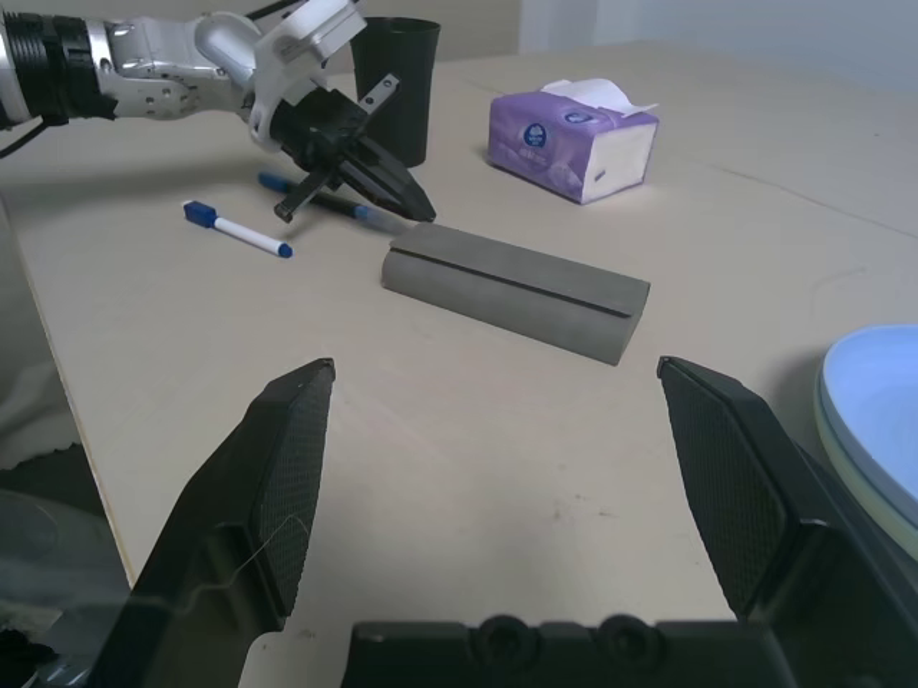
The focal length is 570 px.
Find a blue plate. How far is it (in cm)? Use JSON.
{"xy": [868, 380], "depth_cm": 29.5}
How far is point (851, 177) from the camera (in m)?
0.58
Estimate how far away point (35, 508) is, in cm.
39.8
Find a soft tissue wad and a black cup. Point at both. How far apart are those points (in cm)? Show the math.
Soft tissue wad: at (584, 151), depth ≈ 46.8 cm
Black cup: at (396, 46), depth ≈ 46.8 cm
Offset across the image ≈ 17.9 cm
Depth offset = 46.8 − 46.8 = 0.0 cm
Total distance = √(offset across the image² + depth offset²) = √(17.9² + 0.0²) = 17.9 cm
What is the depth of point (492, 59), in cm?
97.5
